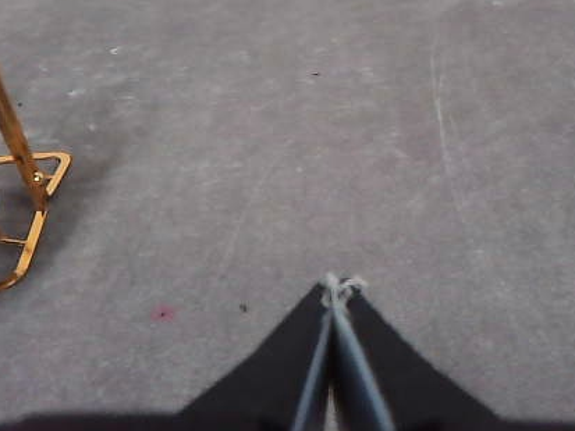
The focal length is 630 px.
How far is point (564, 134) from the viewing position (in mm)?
383

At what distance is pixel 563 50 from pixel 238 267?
13.03 inches

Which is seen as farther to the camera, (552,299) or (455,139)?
(455,139)

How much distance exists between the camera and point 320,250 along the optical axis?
32.0cm

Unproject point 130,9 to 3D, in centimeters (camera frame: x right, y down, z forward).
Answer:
(-15.8, -20.9, 63.9)

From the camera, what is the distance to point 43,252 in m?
0.341

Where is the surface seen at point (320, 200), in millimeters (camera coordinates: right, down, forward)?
(19, -8, 354)

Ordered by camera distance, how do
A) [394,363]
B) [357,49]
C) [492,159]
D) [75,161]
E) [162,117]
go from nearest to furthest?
[394,363] → [492,159] → [75,161] → [162,117] → [357,49]

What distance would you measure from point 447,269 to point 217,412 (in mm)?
236

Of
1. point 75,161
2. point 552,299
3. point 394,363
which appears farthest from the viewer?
point 75,161

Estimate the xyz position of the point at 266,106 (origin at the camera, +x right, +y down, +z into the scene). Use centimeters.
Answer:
(-1.5, -7.9, 44.8)

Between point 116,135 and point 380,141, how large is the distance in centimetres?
17.9

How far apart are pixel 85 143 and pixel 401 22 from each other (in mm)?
298

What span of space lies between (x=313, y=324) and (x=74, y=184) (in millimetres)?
314

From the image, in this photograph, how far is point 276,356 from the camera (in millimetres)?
96

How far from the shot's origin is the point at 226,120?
1.438 feet

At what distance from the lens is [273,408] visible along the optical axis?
0.082 metres

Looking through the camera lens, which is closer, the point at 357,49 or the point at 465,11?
the point at 357,49

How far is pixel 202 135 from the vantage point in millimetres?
423

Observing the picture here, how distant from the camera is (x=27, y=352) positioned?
0.943ft

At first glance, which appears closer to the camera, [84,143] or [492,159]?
[492,159]

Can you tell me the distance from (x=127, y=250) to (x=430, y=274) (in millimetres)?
156

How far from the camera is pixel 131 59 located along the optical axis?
1.757 feet
